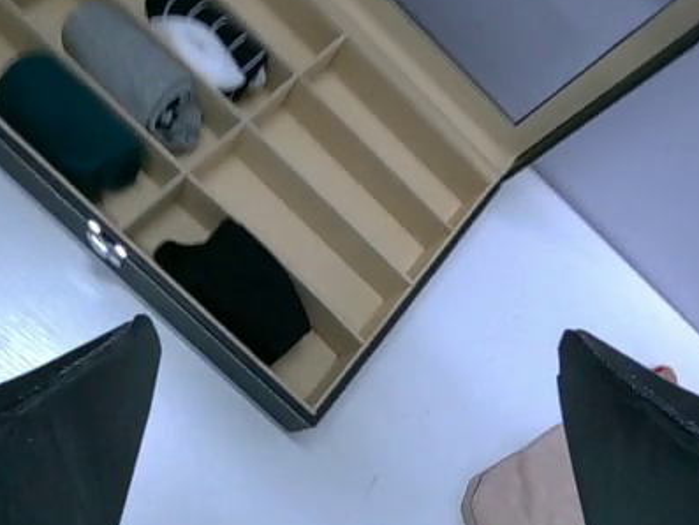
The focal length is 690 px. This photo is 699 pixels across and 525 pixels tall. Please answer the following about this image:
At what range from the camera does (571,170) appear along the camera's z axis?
23.54 inches

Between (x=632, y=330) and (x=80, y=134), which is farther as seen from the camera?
(x=632, y=330)

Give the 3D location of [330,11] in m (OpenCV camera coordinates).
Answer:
(-0.014, -0.191, 0.523)

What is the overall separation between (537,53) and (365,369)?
10.65 inches

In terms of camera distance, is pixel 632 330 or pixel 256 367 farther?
pixel 632 330

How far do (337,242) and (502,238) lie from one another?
0.160m

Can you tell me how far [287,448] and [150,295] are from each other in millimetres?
136

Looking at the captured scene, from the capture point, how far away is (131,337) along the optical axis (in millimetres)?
135

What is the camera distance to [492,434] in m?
0.530

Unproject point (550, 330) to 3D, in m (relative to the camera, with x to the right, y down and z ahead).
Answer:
(0.171, 0.058, 0.580)

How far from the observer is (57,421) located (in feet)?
0.346

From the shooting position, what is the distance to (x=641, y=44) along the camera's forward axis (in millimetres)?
430

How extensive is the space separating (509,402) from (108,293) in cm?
31.2

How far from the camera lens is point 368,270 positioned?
1.682ft

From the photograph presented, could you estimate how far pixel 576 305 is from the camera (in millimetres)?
599

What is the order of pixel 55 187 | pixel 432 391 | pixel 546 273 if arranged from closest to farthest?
pixel 55 187
pixel 432 391
pixel 546 273

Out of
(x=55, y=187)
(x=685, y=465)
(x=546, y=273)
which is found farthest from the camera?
(x=546, y=273)

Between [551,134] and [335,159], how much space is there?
0.166 metres

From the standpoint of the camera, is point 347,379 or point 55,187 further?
point 347,379

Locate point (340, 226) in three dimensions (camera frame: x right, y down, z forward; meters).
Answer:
(-0.006, -0.026, 0.495)

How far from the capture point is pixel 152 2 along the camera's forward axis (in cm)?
47.8

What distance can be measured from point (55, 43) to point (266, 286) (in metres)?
0.213

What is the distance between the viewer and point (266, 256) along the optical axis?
1.467 ft
